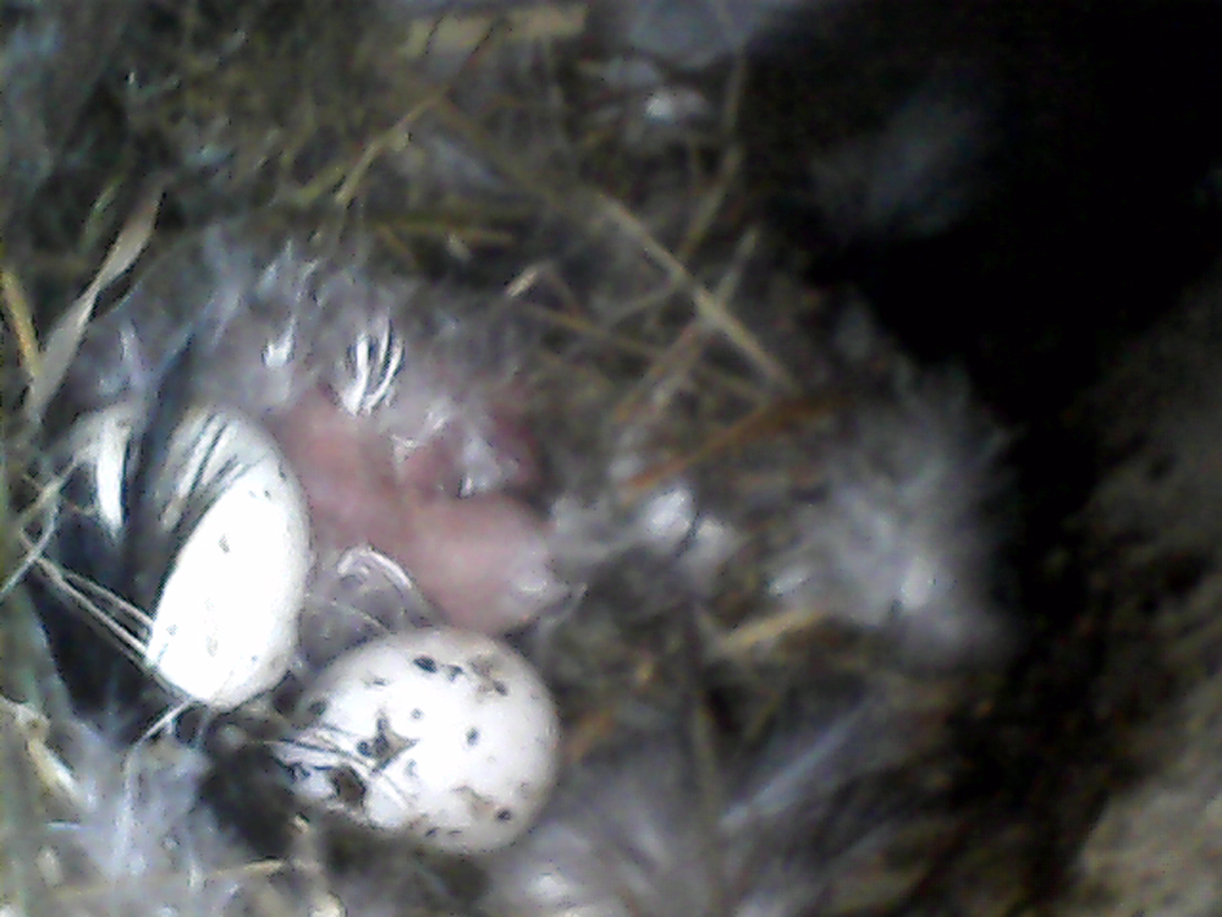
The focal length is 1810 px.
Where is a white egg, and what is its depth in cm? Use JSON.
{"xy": [218, 552], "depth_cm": 11.3}
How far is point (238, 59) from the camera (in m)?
0.12
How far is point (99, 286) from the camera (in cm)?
11.9
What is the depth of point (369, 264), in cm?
11.5
